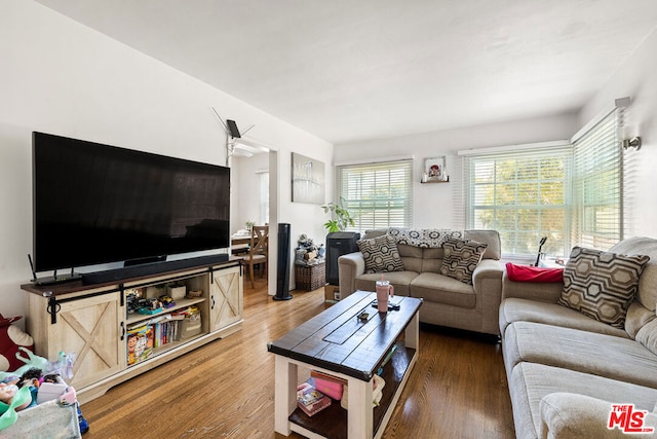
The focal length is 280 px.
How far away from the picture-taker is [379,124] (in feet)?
13.1

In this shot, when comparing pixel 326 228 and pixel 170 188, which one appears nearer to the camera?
pixel 170 188

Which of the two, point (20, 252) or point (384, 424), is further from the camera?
point (20, 252)

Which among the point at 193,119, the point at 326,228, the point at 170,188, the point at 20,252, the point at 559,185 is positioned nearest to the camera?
the point at 20,252

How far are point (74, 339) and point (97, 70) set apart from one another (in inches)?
71.7

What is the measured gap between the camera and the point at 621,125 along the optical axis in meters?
2.28

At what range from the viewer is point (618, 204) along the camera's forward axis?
2.38 metres

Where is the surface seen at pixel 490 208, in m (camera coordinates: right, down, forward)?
(2.27, -0.16, 3.93)

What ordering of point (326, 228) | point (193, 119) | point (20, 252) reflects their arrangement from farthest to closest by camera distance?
1. point (326, 228)
2. point (193, 119)
3. point (20, 252)

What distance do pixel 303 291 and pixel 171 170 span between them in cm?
249

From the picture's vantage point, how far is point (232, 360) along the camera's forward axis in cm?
216

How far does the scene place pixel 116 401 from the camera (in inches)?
66.1

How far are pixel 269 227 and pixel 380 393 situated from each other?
268cm

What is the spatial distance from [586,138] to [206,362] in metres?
4.28

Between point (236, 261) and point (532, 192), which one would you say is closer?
point (236, 261)

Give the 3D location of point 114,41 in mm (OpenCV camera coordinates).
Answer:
(-1602, -1329, 2094)

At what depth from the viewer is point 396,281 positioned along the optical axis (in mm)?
2840

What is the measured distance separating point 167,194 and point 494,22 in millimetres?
2658

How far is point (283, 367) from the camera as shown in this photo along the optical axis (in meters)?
1.38

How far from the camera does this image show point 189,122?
8.64ft

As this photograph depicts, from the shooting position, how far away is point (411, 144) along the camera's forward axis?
443 cm

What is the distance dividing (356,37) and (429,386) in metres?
2.47

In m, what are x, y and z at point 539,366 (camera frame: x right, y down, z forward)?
(0.94, 0.65, 1.24)
